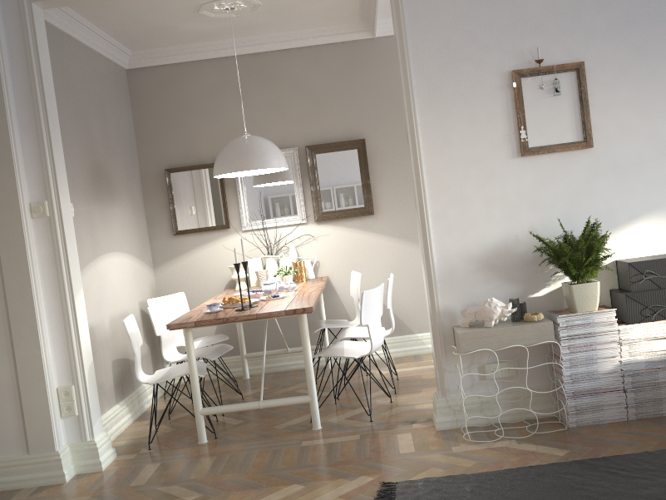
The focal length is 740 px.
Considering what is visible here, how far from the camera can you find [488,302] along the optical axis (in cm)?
382

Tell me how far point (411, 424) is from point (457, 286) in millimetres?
858

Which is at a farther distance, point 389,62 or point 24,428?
point 389,62

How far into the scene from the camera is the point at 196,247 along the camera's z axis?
6254 mm

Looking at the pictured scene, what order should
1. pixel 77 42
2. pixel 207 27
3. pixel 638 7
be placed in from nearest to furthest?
1. pixel 638 7
2. pixel 77 42
3. pixel 207 27

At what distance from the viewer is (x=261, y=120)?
6178 millimetres

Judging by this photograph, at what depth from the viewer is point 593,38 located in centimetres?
396

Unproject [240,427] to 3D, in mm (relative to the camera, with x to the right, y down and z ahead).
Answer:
(-581, 1118, 4677)

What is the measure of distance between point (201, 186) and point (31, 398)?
2.61 m

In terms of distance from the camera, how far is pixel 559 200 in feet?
13.2

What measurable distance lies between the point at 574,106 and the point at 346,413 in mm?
2298

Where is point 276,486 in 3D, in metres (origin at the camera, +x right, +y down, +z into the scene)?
(-0.27, 1.13, 3.55)

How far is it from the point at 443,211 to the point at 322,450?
4.78ft

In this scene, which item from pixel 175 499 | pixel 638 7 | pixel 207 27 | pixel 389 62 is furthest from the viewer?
pixel 389 62

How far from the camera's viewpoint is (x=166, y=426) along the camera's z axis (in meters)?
4.94

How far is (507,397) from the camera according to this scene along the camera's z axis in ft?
13.3

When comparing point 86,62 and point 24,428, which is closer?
point 24,428

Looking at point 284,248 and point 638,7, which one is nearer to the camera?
point 638,7

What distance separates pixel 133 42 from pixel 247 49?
0.91 m

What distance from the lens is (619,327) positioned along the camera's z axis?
12.4 ft

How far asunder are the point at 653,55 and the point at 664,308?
137cm

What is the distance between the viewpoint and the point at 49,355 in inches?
160

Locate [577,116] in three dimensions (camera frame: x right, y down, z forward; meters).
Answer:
(1.34, -0.73, 3.99)
